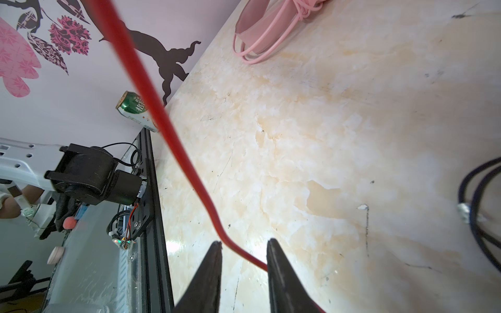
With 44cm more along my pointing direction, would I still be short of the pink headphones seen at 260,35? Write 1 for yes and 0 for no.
0
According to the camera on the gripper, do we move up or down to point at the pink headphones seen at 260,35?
Up
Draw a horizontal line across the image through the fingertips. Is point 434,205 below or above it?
Above
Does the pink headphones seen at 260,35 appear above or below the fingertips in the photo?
Above
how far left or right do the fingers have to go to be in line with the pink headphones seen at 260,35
Right by 3.3cm
